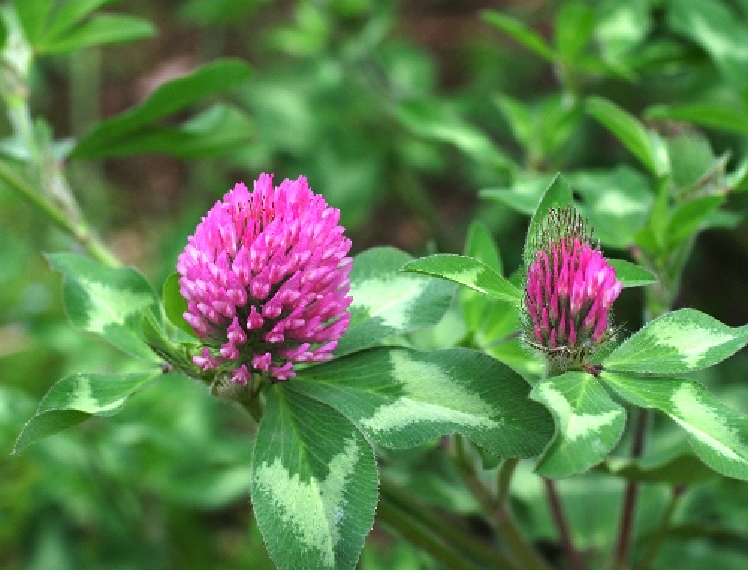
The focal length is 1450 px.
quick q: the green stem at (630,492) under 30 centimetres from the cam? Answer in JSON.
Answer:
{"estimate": true}
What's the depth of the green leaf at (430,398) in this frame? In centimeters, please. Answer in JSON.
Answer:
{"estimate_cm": 17.2}
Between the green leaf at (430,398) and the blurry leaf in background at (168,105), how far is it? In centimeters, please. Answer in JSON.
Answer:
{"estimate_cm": 8.2}
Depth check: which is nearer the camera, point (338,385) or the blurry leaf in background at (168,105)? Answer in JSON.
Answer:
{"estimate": "point (338,385)"}
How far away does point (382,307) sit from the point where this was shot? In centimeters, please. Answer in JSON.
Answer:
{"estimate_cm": 18.5}
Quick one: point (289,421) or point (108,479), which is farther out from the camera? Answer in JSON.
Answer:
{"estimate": "point (108,479)"}
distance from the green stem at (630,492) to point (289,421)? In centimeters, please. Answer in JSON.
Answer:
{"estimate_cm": 7.0}
